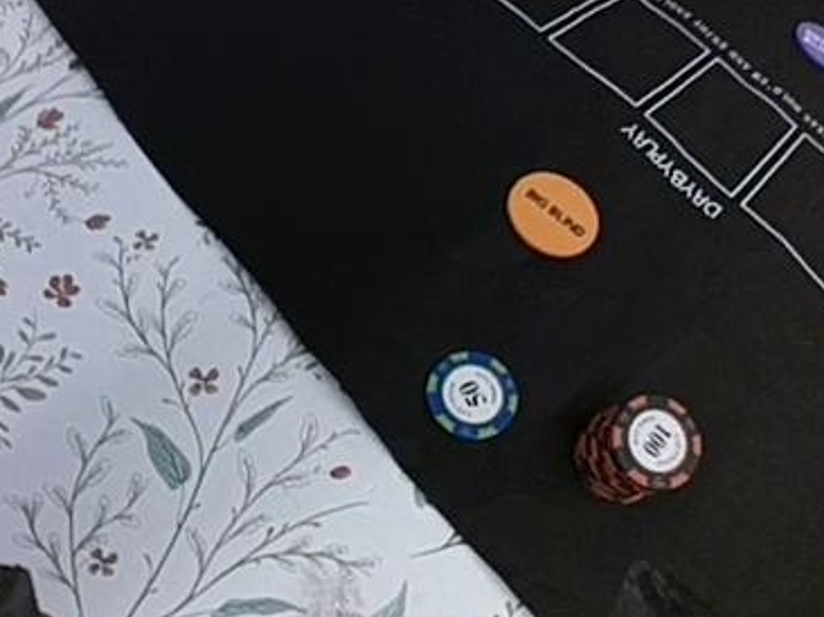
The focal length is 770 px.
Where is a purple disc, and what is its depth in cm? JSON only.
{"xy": [820, 43], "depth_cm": 47.5}
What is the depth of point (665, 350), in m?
0.335
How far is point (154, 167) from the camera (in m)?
0.372
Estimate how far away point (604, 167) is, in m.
0.392
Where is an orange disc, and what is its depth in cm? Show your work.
Pixel: (550, 212)
Opposite edges: (518, 181), (587, 249)
Size in pixels = √((587 - 518)² + (249 - 181)²) = 97 px
Actual size ≈ 4.9 cm
Distance = focal length × actual size / size in pixels = 770 × 4.9 / 97 = 38.9 cm
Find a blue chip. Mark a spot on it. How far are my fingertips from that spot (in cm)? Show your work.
Where the fingertips would meet: at (329, 614), depth ≈ 9.4 cm
Blue chip: at (471, 392), depth ≈ 31.6 cm
Forward = object depth - fingertip depth = 31.6 - 9.4 = 22.2 cm
Right of the fingertips ≈ 6.1 cm
Down from the fingertips ≈ 1.9 cm
Straight-line distance = √(forward² + right² + down²) = √(22.2² + 6.1² + 1.9²) = 23.1 cm
